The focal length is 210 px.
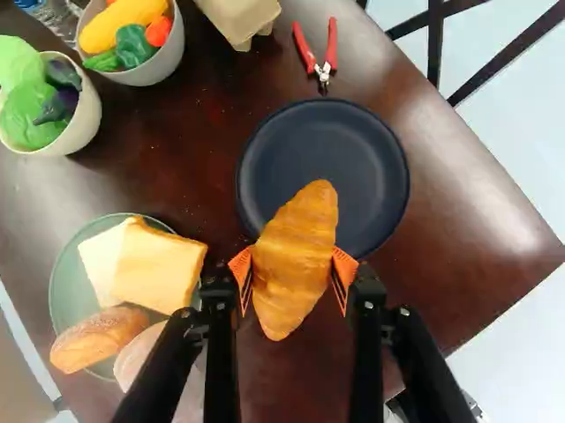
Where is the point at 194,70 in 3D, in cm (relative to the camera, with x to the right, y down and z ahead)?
(-16.4, -25.7, 35.4)

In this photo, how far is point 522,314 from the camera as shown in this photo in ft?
2.94

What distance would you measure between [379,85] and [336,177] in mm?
164

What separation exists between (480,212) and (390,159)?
0.513 feet

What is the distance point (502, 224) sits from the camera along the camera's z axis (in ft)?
1.00

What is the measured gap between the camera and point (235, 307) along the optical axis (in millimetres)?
127

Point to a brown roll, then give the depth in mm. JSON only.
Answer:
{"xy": [97, 340], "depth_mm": 275}

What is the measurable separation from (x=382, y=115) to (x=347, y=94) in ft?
0.21

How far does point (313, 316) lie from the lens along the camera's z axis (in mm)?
315

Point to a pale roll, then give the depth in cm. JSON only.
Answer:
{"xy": [135, 354], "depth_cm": 26.7}

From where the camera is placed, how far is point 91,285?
0.34 m

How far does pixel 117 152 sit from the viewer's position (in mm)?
354

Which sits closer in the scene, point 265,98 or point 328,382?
point 328,382

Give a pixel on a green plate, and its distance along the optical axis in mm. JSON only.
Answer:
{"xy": [66, 275], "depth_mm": 330}

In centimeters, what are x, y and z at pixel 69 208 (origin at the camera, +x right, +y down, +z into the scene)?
(-38.1, -2.1, 35.3)

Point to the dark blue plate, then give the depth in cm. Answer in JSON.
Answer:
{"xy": [371, 167], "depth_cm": 31.9}

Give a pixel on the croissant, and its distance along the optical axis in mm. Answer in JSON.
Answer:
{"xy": [295, 256], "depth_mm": 150}

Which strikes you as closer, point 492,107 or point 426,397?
point 426,397

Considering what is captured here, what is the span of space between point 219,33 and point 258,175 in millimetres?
264

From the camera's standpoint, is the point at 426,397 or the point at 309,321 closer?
the point at 426,397

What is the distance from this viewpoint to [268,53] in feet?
1.14

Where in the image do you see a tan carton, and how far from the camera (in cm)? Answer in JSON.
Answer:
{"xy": [240, 15], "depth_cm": 29.2}

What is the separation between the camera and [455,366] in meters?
0.90
